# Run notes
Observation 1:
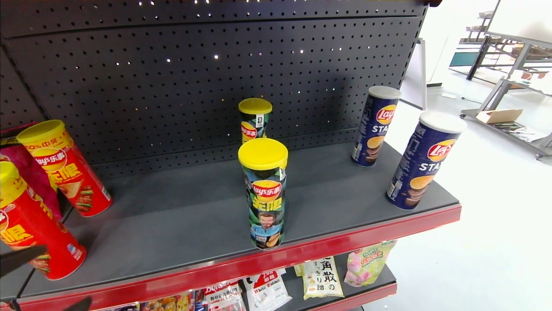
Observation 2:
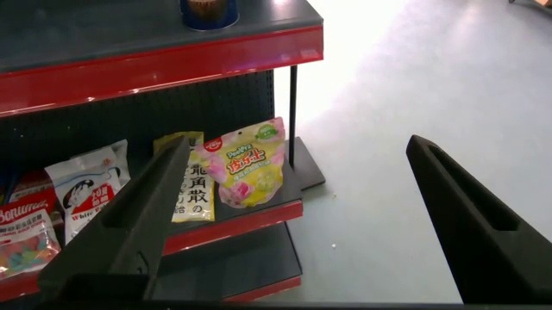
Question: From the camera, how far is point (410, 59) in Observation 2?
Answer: 1.87 m.

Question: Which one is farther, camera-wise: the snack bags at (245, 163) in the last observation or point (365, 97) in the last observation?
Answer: Point (365, 97) in the last observation.

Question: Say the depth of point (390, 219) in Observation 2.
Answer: 1.23 m.

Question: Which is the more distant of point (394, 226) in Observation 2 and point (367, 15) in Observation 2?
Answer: Point (367, 15) in Observation 2.

